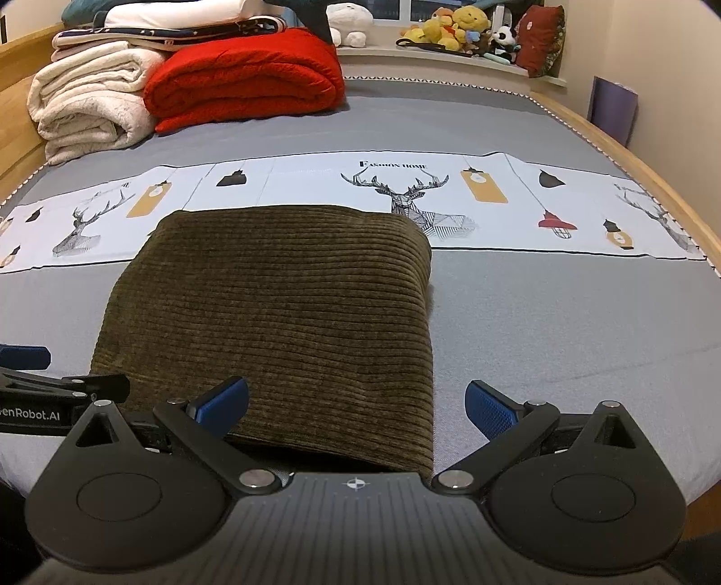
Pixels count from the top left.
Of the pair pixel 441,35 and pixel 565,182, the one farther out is pixel 441,35.
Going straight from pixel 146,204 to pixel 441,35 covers 1412mm.
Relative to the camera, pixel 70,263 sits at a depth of 411mm.
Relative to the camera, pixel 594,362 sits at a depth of 292mm.
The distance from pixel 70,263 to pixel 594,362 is 748mm.
